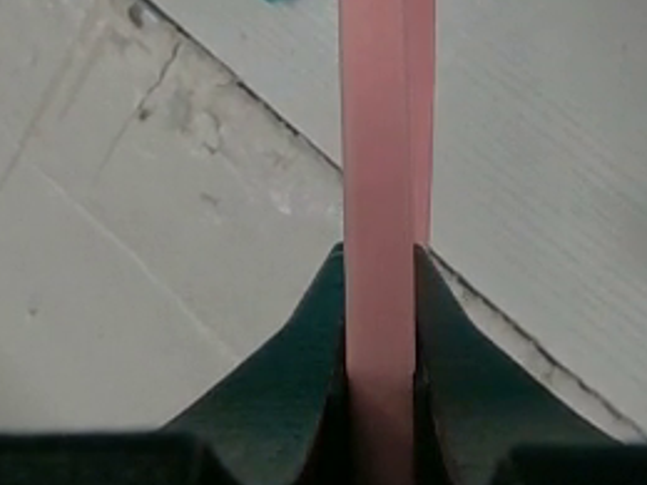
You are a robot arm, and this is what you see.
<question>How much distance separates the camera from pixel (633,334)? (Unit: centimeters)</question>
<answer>Approx. 35 centimeters.</answer>
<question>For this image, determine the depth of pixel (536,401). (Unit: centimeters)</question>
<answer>Approx. 9 centimeters.</answer>
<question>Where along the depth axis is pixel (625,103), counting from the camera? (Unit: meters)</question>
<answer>Approx. 0.34 meters.</answer>
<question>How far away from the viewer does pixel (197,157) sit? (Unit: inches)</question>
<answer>Approx. 16 inches.</answer>
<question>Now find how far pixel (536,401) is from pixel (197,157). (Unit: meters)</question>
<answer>Approx. 0.34 meters.</answer>
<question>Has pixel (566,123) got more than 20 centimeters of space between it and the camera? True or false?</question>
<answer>True.</answer>
